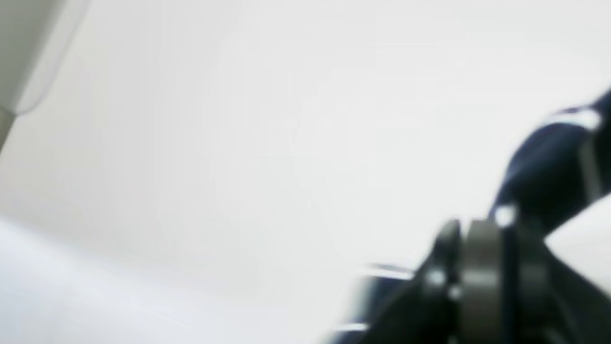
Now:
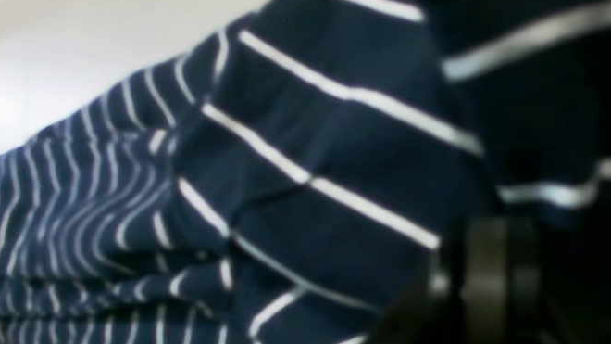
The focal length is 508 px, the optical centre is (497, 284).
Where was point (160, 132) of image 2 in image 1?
out of view
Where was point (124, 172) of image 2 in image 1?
out of view
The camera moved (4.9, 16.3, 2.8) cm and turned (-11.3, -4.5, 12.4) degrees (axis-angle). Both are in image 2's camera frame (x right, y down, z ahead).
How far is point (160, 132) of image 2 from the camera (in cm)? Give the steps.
In image 1: out of view, so can't triangulate
Estimated depth ≈ 22.9 cm
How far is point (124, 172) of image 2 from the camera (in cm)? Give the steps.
In image 1: out of view, so can't triangulate
Estimated depth ≈ 24.7 cm
